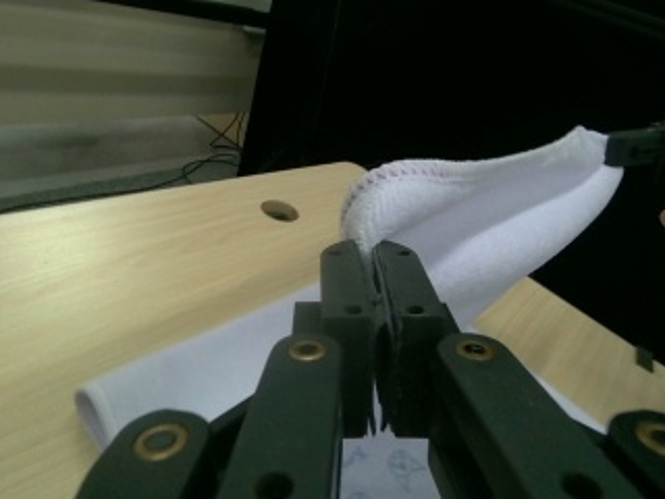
measured depth of point column 15, row 271 (meters): 0.36
point column 61, row 94 vs point column 65, row 435 nearer: point column 65, row 435
point column 171, row 283 observed depth (meters): 0.41
farther item, point column 572, row 275 vs point column 287, row 163: point column 287, row 163
